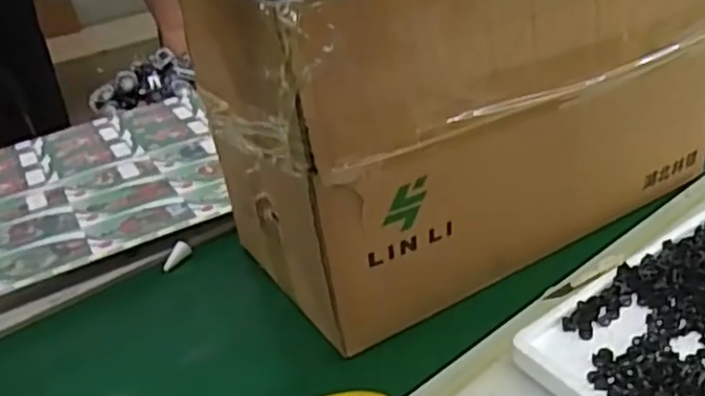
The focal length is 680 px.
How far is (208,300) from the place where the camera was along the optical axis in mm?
625

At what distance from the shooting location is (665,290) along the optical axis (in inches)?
18.43

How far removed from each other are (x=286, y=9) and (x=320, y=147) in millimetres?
83

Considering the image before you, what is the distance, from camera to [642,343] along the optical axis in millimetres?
436

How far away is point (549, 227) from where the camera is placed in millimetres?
556

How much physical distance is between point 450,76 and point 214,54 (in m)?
0.179

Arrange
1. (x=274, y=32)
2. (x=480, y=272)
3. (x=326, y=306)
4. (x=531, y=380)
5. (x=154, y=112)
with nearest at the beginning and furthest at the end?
(x=274, y=32) → (x=531, y=380) → (x=326, y=306) → (x=480, y=272) → (x=154, y=112)

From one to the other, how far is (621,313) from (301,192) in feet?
0.782

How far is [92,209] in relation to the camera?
29.40 inches

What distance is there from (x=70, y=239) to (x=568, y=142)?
46.9cm

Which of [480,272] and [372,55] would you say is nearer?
[372,55]

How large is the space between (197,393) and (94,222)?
25.5 centimetres

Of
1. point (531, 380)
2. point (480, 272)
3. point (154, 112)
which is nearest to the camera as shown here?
point (531, 380)

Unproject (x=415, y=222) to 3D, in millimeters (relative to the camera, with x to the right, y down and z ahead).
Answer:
(46, 17, 478)

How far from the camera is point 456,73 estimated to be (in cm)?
44.2

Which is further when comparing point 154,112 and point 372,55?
point 154,112

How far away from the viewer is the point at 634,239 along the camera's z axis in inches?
21.66

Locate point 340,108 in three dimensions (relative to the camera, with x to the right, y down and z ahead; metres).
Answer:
(-0.005, -0.054, 0.418)

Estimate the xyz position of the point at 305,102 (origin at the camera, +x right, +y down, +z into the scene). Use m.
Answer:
(-0.025, -0.056, 0.412)

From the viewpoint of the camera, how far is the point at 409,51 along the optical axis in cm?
42.4

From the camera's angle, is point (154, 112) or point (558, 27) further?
point (154, 112)

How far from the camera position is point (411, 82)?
431 millimetres

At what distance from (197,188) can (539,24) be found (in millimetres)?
426
